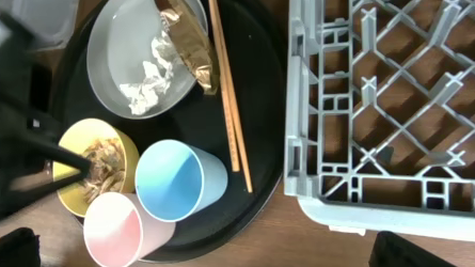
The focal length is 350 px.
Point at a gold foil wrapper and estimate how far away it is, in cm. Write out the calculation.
Location: (190, 41)
Opposite edges: (176, 49), (204, 33)
Span in pixels = sqrt((204 - 176)^2 + (49 - 33)^2) = 32 px
True span ≈ 3.8 cm
Distance = focal length * true span / span in pixels = 350 * 3.8 / 32 = 41.6 cm
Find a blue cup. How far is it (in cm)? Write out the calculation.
Location: (180, 174)
Opposite edges: (138, 196), (216, 157)
Span in pixels = sqrt((216 - 138)^2 + (196 - 157)^2) = 87 px
True span ≈ 9.3 cm
Distance = focal length * true span / span in pixels = 350 * 9.3 / 87 = 37.4 cm
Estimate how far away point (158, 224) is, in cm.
37.1
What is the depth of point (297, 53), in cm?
29.2
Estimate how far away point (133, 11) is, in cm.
47.7
